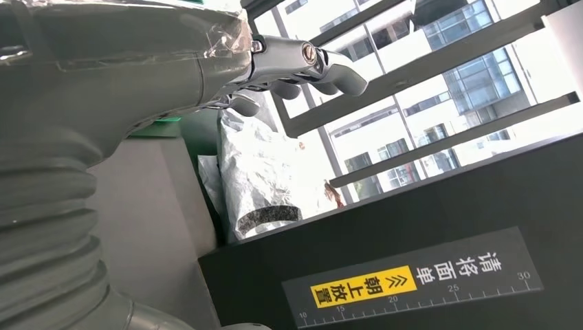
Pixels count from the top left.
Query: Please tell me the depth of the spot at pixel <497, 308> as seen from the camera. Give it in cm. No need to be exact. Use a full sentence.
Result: The z-distance from the camera to the spot at pixel <497, 308> is 23 centimetres.
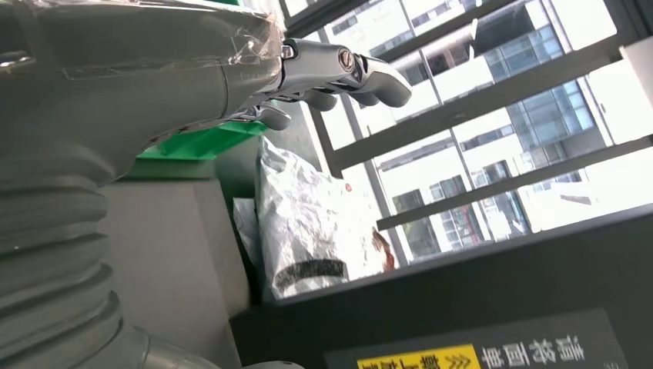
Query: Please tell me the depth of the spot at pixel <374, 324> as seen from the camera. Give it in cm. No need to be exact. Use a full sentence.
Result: The z-distance from the camera to the spot at pixel <374, 324> is 28 centimetres.
